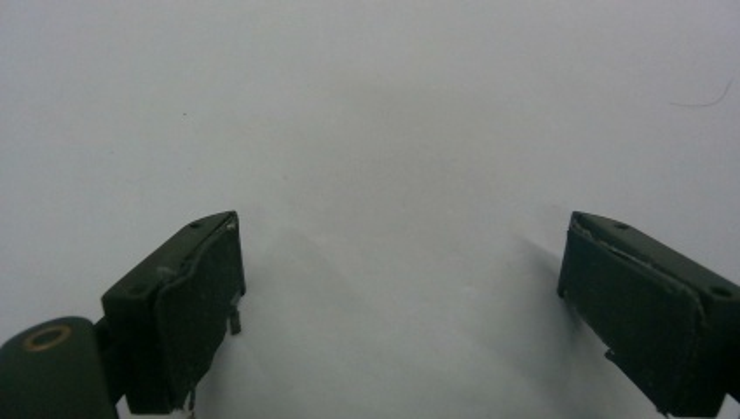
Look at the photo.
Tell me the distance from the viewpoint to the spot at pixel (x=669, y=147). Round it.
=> 13 centimetres.
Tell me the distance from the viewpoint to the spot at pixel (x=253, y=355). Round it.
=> 10 centimetres.
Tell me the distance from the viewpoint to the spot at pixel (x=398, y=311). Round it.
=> 10 centimetres.
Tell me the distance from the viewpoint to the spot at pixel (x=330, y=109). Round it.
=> 13 centimetres.
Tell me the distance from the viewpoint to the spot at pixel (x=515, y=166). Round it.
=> 12 centimetres.
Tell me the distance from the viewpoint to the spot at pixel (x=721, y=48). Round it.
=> 15 centimetres.
